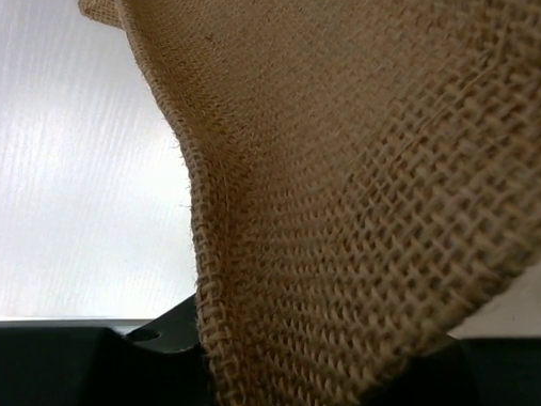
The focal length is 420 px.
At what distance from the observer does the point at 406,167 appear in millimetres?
68

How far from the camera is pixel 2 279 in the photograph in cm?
27.4

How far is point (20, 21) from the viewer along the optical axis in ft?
0.703

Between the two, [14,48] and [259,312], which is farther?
[14,48]

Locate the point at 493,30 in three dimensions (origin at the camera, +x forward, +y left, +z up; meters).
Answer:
(0.063, -0.035, 0.027)

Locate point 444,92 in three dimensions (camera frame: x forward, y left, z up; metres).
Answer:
(0.068, -0.029, 0.018)

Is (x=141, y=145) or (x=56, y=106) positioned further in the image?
(x=141, y=145)

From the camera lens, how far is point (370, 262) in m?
0.066

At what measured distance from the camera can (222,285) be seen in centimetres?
8.2

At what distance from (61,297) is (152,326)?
25.4 cm

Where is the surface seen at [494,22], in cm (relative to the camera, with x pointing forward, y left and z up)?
(6.3, -3.5, 2.8)

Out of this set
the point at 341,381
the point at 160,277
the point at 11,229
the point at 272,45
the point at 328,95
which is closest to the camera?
the point at 341,381

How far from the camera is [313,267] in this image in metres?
0.075

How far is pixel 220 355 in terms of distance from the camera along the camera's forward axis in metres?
0.072

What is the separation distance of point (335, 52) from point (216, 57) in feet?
0.157

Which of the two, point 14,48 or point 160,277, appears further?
point 160,277

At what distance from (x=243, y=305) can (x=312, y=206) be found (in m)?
0.023

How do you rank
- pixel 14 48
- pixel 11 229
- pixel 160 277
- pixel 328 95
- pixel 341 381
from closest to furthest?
pixel 341 381 < pixel 328 95 < pixel 14 48 < pixel 11 229 < pixel 160 277

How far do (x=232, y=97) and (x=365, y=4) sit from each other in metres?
0.042

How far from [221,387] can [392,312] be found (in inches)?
1.22

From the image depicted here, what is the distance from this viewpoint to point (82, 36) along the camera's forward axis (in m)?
0.228

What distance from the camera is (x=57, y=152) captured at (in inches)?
9.89
